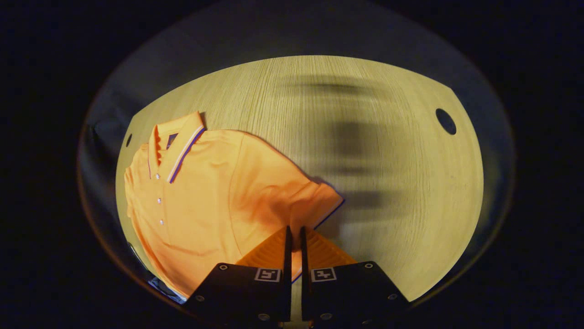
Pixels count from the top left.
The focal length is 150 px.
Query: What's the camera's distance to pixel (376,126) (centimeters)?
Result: ~15.6 cm
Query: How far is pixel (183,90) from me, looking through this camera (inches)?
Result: ~8.3 in
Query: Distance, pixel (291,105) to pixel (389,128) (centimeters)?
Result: ~13.2 cm
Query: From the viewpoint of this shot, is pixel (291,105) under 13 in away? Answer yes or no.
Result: yes
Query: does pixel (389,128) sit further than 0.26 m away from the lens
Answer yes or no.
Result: no
